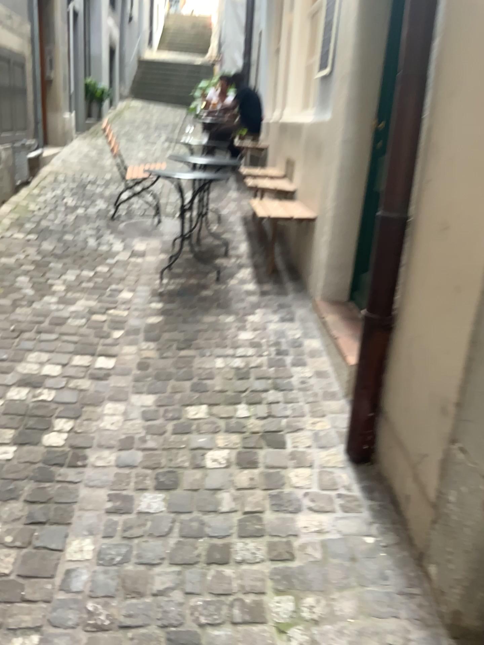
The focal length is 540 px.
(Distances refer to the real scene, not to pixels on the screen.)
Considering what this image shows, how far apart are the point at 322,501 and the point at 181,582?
1.98 feet

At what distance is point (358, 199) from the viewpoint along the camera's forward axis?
329 centimetres

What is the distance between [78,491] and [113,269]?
2.27m

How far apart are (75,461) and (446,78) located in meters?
1.87

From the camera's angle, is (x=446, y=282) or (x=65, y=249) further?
(x=65, y=249)

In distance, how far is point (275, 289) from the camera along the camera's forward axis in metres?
3.76

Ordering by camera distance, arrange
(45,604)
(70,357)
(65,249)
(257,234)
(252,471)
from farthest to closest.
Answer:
(257,234)
(65,249)
(70,357)
(252,471)
(45,604)

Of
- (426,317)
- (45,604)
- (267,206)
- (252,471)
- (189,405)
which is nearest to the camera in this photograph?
(45,604)

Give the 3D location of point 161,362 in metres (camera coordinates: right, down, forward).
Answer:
(-0.42, 0.25, 2.83)

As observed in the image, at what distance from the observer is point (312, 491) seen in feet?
6.68

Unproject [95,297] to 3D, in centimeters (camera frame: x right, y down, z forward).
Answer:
(-94, -12, 351)

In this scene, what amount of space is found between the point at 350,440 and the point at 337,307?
1235mm

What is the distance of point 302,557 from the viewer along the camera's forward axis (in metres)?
1.77

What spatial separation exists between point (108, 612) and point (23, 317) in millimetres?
2002

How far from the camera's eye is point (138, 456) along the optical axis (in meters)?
2.17

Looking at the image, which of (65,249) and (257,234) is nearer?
(65,249)

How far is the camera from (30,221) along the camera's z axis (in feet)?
15.6

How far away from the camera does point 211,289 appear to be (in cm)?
374

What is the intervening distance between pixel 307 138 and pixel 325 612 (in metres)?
3.64

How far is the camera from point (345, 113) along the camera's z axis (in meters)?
3.14

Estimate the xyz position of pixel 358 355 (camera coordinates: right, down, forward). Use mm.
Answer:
(456, 155, 2109)

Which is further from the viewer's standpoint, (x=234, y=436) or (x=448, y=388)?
(x=234, y=436)

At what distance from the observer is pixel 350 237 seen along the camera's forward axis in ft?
10.9
